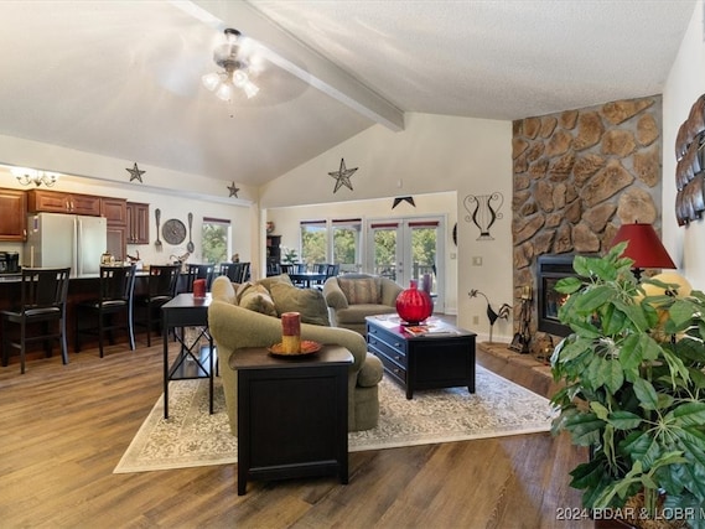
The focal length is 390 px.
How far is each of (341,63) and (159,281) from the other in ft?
11.6

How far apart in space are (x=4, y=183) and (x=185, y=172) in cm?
269

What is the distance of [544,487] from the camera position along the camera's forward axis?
209cm

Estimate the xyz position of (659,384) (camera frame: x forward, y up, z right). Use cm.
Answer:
(141, -42, 107)

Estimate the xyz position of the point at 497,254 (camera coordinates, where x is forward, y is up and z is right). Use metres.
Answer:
(5.32, 0.13, 1.92)

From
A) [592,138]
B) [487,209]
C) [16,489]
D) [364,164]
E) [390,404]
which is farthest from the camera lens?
[364,164]

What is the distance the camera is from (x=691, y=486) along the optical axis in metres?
1.16

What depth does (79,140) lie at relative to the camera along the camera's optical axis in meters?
4.98

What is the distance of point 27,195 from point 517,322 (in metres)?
7.45

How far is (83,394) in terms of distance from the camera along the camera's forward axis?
327 cm

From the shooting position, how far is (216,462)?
226cm

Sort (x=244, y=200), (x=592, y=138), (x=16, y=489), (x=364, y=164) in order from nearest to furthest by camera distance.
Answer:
(x=16, y=489) → (x=592, y=138) → (x=364, y=164) → (x=244, y=200)

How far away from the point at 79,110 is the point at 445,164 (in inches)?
183

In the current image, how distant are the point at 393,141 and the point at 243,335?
468cm

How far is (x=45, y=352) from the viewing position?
4389 mm

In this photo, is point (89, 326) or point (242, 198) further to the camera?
point (242, 198)

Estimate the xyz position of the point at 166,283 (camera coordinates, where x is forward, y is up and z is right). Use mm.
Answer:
(5216, -250, -2510)

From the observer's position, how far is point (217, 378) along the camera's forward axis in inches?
147

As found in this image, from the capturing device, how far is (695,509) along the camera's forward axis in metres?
1.21

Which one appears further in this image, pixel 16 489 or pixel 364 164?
pixel 364 164

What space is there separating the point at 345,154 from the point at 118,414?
5125 millimetres

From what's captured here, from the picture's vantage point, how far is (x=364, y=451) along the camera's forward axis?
7.94 ft

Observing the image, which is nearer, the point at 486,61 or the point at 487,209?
the point at 486,61
